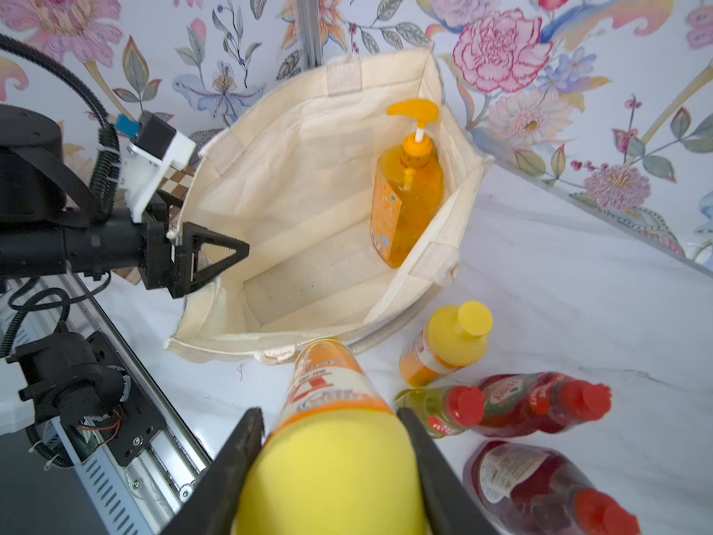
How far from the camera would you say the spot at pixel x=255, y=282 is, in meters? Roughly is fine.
I'd say 0.51 m.
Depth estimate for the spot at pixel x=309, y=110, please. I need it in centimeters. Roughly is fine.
Around 35 cm.
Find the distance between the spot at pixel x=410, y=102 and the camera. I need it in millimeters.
I'd say 324 mm.
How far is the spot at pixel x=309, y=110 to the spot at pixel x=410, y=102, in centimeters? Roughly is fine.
12 cm
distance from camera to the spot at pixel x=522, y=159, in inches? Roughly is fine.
Its depth is about 26 in.
